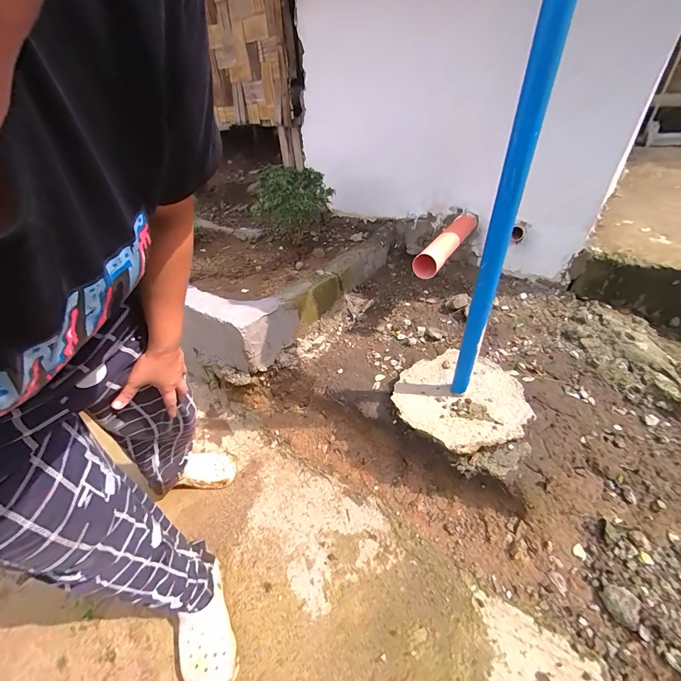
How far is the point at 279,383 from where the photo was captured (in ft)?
3.86

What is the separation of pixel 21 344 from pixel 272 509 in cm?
89.2

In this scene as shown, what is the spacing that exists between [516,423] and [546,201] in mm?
964

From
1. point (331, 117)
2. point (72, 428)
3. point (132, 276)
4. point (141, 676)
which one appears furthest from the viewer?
point (331, 117)

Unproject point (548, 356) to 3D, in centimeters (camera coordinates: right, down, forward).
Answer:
(70.9, 5.6, 110.9)

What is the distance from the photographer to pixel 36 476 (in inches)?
16.07

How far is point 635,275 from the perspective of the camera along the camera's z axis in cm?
117.2

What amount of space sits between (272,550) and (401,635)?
14.22 inches

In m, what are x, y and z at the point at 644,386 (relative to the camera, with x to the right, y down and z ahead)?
(0.916, 0.140, 0.979)

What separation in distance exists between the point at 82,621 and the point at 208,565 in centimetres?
30.3

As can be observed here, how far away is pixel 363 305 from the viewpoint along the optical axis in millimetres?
1413

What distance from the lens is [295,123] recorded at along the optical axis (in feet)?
5.25

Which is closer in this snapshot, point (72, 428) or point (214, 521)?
point (72, 428)

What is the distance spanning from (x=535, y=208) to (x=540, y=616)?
1373 millimetres

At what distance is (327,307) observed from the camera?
4.436 ft

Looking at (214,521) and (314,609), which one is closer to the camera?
(314,609)

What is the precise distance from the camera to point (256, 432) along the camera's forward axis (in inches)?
45.98

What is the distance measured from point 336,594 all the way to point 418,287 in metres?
1.16

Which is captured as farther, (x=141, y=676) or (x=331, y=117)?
(x=331, y=117)

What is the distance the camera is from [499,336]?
121.5 centimetres

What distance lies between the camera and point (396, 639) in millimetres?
703

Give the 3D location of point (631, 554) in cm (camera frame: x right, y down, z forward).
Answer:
(66.5, 48.9, 74.3)

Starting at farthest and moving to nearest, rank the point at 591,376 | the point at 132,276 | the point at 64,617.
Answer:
the point at 591,376
the point at 64,617
the point at 132,276
